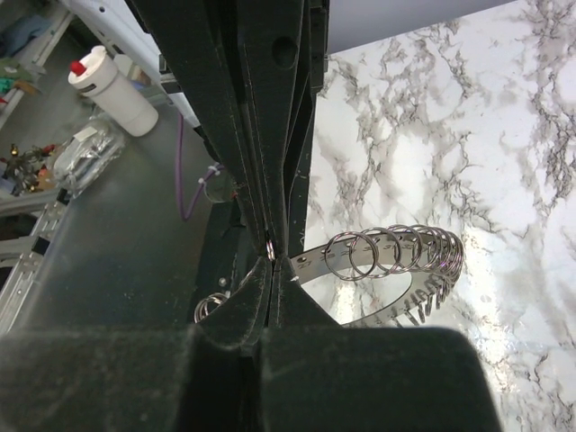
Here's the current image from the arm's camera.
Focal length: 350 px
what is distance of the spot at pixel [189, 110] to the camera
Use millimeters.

448

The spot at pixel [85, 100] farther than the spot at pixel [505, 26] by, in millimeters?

2044

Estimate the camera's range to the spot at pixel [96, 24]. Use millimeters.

382

